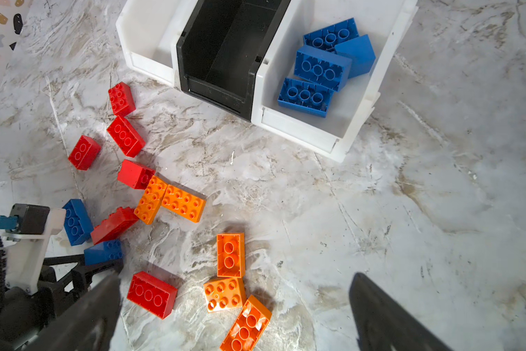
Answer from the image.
The arm nudges the orange brick located at (225, 291) directly toward the blue brick located at (79, 227). In which image direction does the orange brick located at (225, 291) move, right or left?
Left
Were the photo printed and hung upside down on a wall, which of the blue lego located at (304, 96) or the orange brick located at (225, 291) would be seen nearer the floor?
The blue lego
If a sheet were pulled sideways across the picture so it covered the blue lego located at (304, 96) before the orange brick located at (225, 291), which side would it come from, left or right?
Right
If the photo were cut along a vertical line running between the blue lego located at (304, 96) and the blue brick located at (79, 227), which piece would hold the blue brick located at (79, 227), the right or left one?
Left
